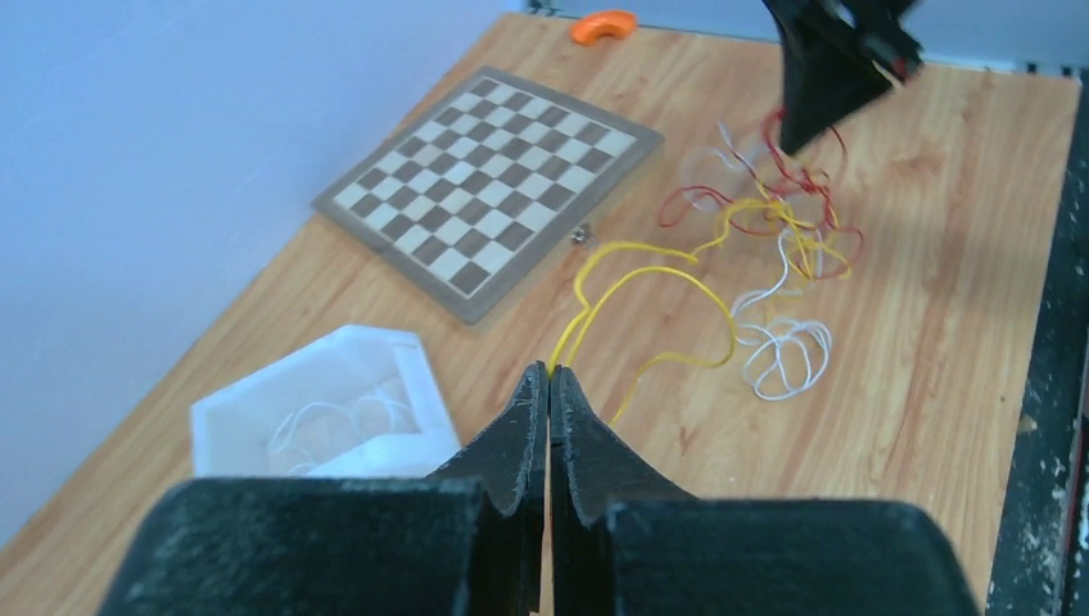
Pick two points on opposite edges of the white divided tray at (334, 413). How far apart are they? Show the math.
Real span ≈ 19.5 cm
Edges: (199, 401), (442, 401)
Span in pixels = 442 − 199 = 243 px
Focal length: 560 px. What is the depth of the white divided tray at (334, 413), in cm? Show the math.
Depth = focal length × real span ÷ span in pixels = 560 × 19.5 ÷ 243 = 44.9 cm
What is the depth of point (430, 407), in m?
0.44
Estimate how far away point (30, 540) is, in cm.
49.4
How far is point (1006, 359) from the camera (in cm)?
41.2
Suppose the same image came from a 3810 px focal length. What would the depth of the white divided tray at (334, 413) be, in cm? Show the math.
Depth = focal length × real span ÷ span in pixels = 3810 × 19.5 ÷ 243 = 305.7 cm
